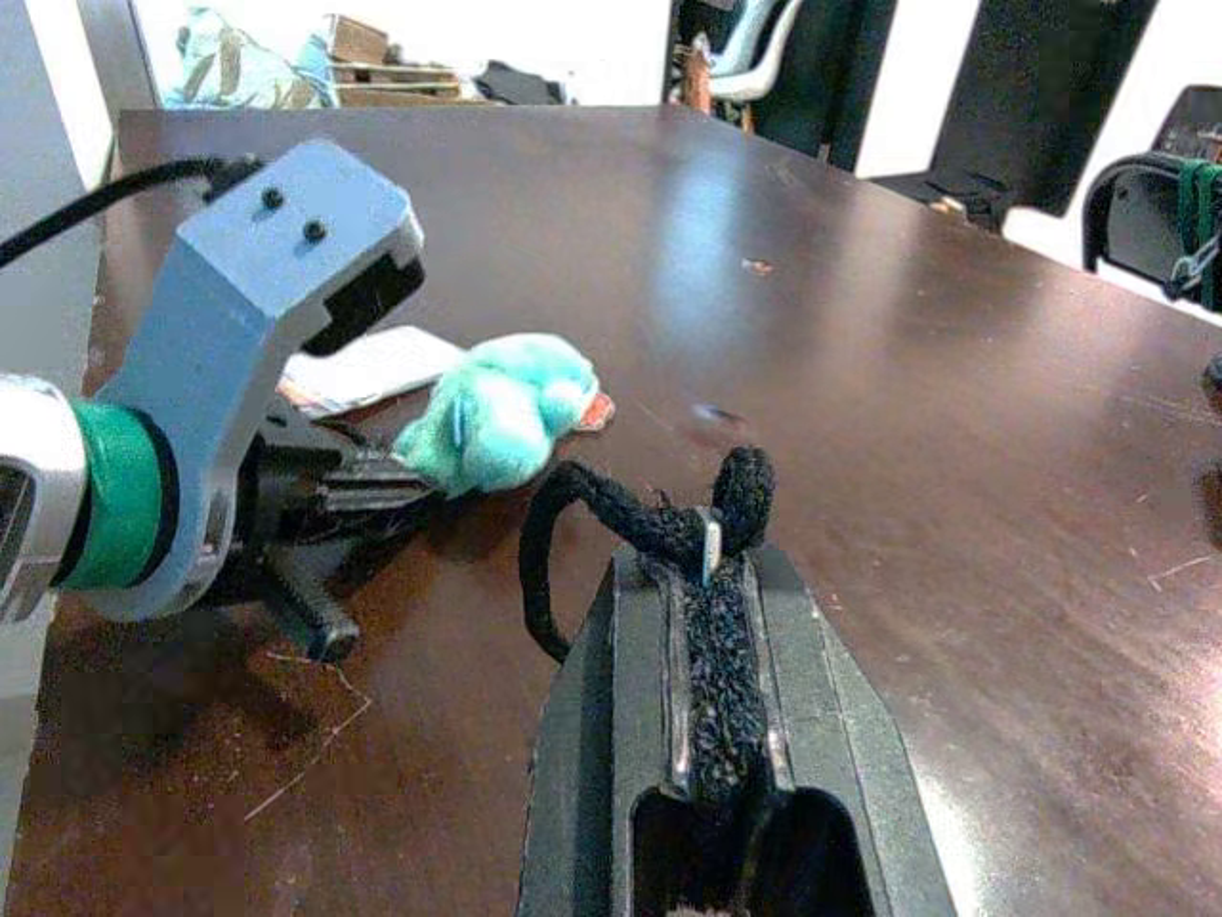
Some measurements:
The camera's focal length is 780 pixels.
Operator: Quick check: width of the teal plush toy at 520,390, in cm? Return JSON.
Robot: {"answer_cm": 5.1}
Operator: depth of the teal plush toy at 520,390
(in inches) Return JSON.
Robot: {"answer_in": 11.6}
